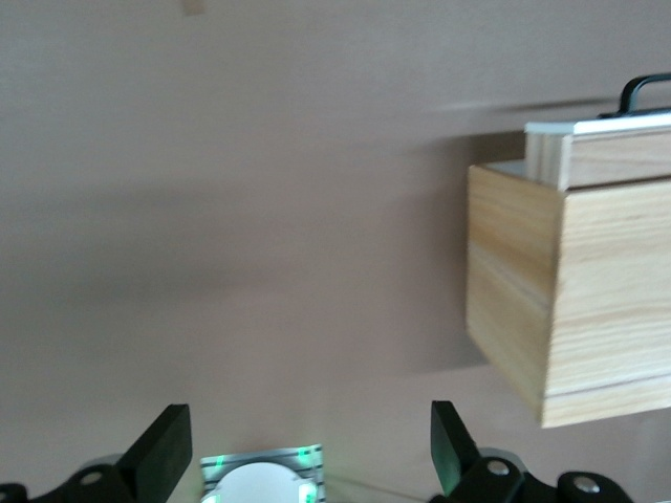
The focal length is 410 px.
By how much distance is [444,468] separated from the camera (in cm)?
13.2

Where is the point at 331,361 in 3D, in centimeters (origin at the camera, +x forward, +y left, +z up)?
(61.2, 1.0, -15.8)

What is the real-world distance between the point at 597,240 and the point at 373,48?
0.32 m

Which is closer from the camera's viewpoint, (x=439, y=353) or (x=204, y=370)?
(x=204, y=370)

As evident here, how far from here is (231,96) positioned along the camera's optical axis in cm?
47.1

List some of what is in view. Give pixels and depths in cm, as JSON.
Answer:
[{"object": "base plate", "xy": [262, 478], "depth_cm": 64.5}, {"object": "drawer", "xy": [598, 132], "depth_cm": 35.1}]

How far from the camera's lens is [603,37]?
0.50 meters

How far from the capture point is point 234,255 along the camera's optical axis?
53.7 centimetres

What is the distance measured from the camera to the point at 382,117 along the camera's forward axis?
50.1cm

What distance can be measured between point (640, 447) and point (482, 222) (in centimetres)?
60.8

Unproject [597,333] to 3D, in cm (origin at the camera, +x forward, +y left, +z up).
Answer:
(39.9, -25.6, -7.7)

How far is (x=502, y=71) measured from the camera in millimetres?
500

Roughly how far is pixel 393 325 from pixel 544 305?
241 millimetres

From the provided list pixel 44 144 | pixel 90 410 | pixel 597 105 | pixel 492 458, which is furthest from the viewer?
pixel 90 410

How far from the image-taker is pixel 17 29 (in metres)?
0.42

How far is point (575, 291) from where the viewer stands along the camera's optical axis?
379 mm

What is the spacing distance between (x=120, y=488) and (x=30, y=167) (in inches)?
19.97

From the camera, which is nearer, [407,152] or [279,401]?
[407,152]
